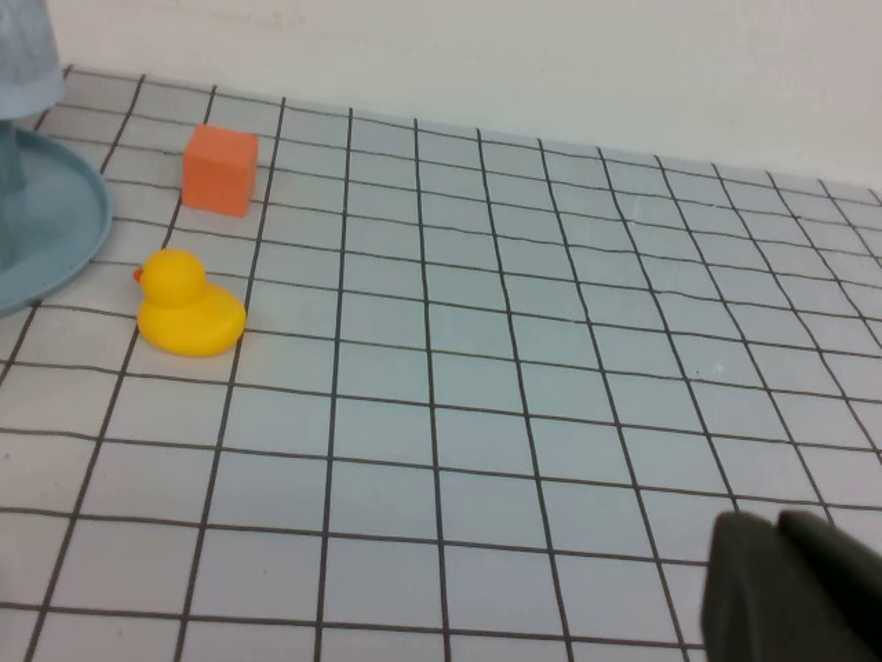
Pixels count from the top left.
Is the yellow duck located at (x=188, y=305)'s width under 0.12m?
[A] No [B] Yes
B
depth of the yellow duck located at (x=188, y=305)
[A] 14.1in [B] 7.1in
A
